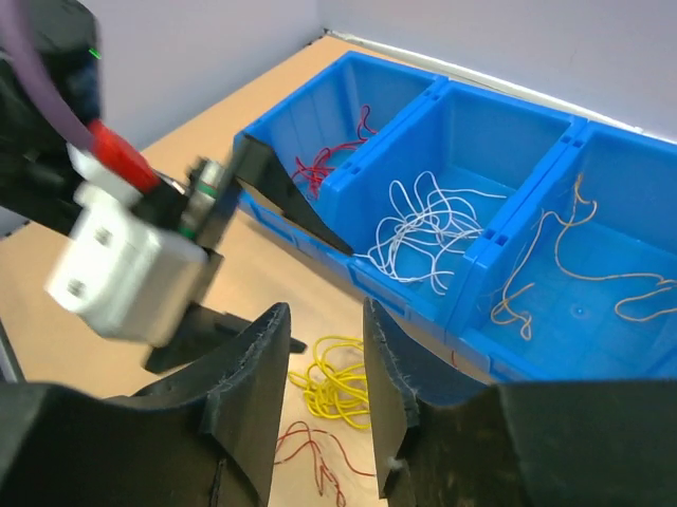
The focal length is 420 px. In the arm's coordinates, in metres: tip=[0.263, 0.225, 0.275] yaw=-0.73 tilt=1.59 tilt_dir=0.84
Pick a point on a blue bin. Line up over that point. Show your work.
Blue bin: pixel (582, 340)
Spot straight below the gripper: (386, 479)
Gap right in the picture ≈ 0.186 m
Gap up in the picture ≈ 0.104 m
Picture right, in the arm's axes = (cos(yaw), sin(yaw)) = (cos(-0.73), sin(-0.73)) = (0.745, -0.667)
Picture up, in the arm's axes = (-sin(yaw), cos(yaw)) = (0.667, 0.745)
Move = gap right × picture right + gap up × picture up = 0.186 × (0.745, -0.667) + 0.104 × (0.667, 0.745) = (0.208, -0.047) m
Target = tip + move = (0.263, 0.225) + (0.208, -0.047) = (0.471, 0.178) m
Length of the move = √(0.208² + (-0.047)²) = 0.213 m
Lined up before moving (within 0.02 m)? 0.213 ≥ 0.02, so no
